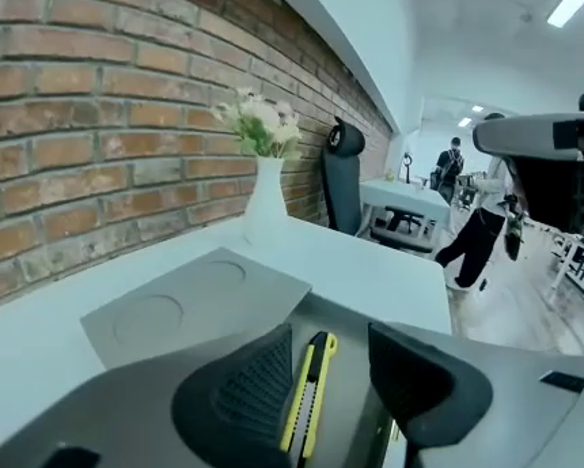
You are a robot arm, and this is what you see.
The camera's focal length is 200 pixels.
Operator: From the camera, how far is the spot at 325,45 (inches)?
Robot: 25.9 inches
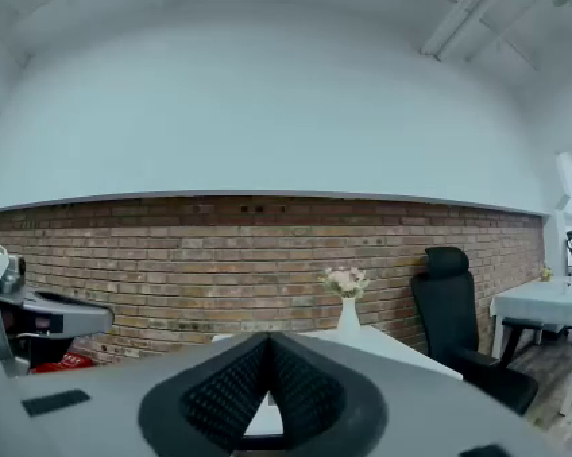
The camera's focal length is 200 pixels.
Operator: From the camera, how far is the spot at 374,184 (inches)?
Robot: 37.0 inches
